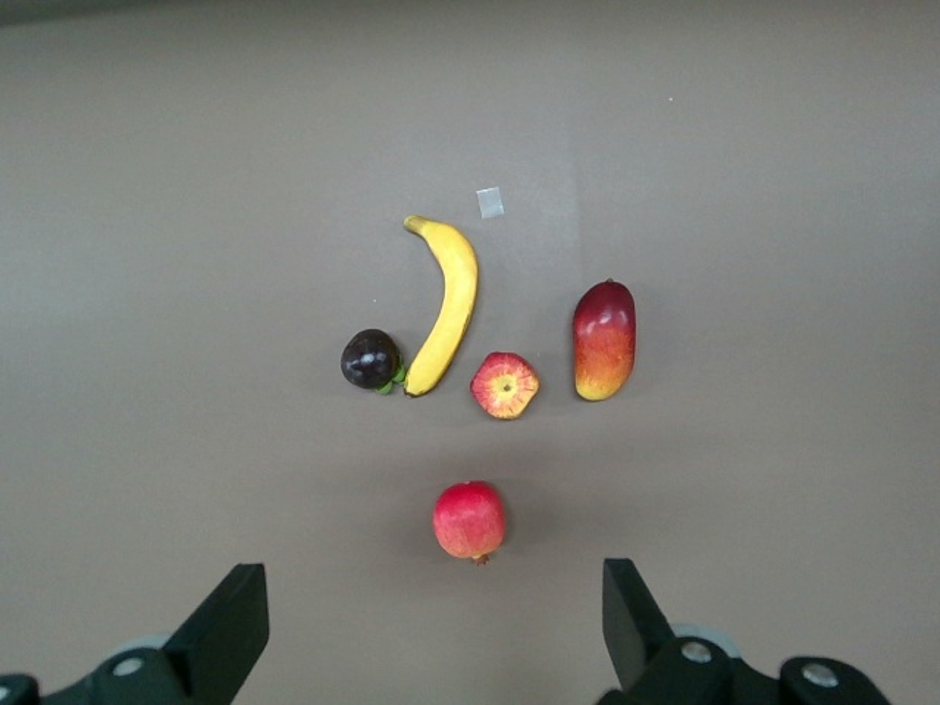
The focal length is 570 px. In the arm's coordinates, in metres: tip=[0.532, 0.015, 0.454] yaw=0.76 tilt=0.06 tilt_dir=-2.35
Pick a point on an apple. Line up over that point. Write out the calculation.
Apple: at (504, 385)
Going straight down, the gripper lands at: (488, 385)
Error right in the picture ≈ 0.016 m
Error up in the picture ≈ -0.001 m
Picture right, in the arm's axes = (cos(yaw), sin(yaw)) = (cos(0.76), sin(0.76)) = (0.725, 0.689)
Picture up, in the arm's axes = (-sin(yaw), cos(yaw)) = (-0.689, 0.725)
Move = error right · picture right + error up · picture up = 0.016 · (0.725, 0.689) + (-0.001) · (-0.689, 0.725) = (0.012, 0.010) m
Target = tip + move = (0.532, 0.015) + (0.012, 0.010) = (0.544, 0.025) m
Distance to move = √(0.012² + 0.010²) = 0.016 m
Lined up before moving (within 0.02 m)? 0.016 < 0.02, so yes
